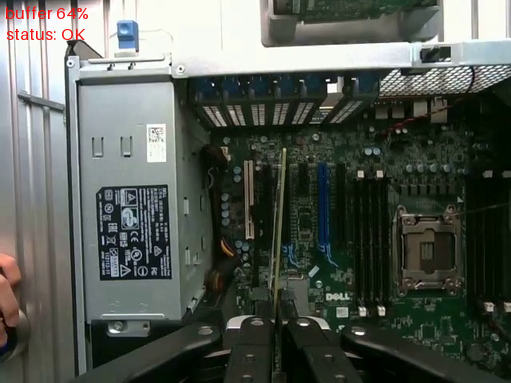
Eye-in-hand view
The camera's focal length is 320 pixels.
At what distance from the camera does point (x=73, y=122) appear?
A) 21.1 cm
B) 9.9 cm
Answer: A
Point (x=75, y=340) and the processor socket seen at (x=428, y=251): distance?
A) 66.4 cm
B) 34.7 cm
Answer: B
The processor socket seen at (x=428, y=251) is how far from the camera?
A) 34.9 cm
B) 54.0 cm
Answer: A
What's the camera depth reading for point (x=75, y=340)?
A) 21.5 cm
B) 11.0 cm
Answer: A
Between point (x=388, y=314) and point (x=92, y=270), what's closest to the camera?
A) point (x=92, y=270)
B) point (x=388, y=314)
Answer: A
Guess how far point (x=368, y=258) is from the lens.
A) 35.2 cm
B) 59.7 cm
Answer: A
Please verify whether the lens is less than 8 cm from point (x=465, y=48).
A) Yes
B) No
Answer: B
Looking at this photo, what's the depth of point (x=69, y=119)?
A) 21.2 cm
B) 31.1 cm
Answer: A
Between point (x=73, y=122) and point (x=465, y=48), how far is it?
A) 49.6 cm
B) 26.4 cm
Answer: B
